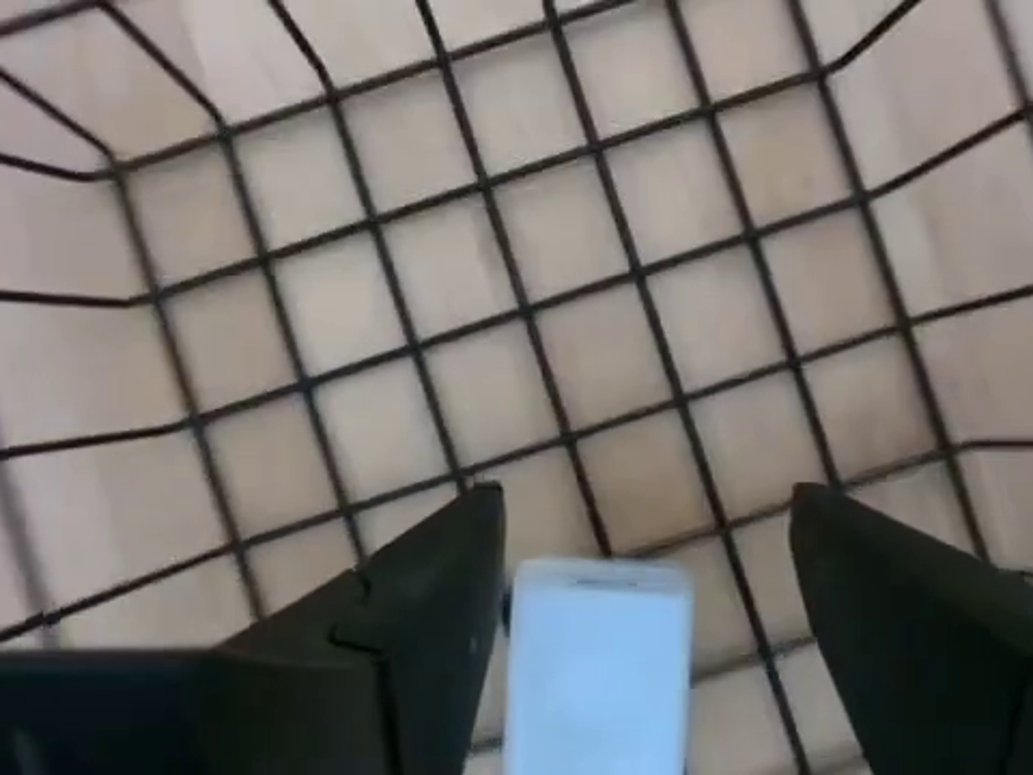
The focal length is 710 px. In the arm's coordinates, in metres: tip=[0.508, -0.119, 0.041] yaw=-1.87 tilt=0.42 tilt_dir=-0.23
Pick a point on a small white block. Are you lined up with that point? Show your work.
Small white block: at (599, 661)
Going straight down, the gripper lands at: (634, 489)
Gap right in the picture: about -0.008 m
Gap up in the picture: about -0.026 m
Picture right, in the arm's axes = (cos(yaw), sin(yaw)) = (cos(-1.87), sin(-1.87)) = (-0.295, -0.956)
Picture up, in the arm's axes = (-sin(yaw), cos(yaw)) = (0.956, -0.295)
Move = gap right * picture right + gap up * picture up = -0.008 * (-0.295, -0.956) + (-0.026) * (0.956, -0.295) = (-0.022, 0.015) m
Target = tip + move = (0.508, -0.119) + (-0.022, 0.015) = (0.486, -0.104) m
Length of the move = sqrt((-0.022)^2 + 0.015^2) = 0.027 m
Lined up (within 0.02 m)? 0.027 >= 0.02, so no
